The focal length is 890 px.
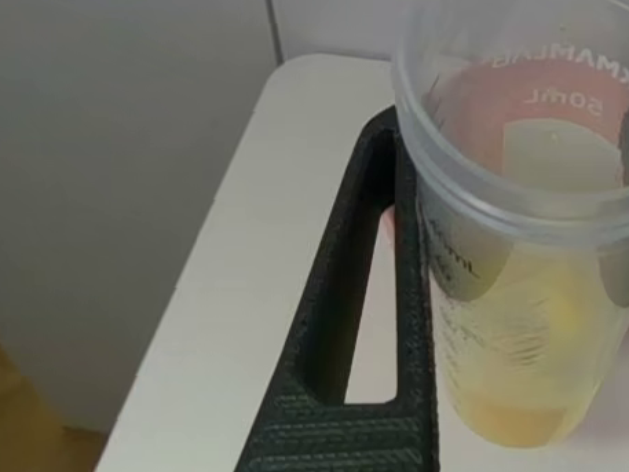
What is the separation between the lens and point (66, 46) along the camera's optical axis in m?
0.606

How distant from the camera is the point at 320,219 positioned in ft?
1.551

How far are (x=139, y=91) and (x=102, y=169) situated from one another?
116 mm

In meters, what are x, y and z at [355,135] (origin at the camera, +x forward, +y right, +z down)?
(0.503, 0.025, -0.057)

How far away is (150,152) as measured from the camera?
0.681m

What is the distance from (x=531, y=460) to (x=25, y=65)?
0.439 m

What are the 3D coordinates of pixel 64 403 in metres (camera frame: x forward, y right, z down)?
(1.191, -0.305, 0.207)

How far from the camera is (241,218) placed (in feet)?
1.575

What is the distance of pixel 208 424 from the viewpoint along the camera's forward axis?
41.8 centimetres

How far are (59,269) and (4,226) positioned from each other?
7.0cm

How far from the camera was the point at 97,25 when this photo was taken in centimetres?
57.9

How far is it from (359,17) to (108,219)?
35.0cm

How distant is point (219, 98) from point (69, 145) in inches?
6.11

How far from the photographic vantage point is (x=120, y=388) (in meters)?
1.099

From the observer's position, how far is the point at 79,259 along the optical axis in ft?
2.804

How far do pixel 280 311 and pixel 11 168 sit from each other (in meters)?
0.390

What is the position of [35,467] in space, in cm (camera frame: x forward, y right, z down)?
(122.8, -34.8, 29.2)

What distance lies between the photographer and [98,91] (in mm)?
637
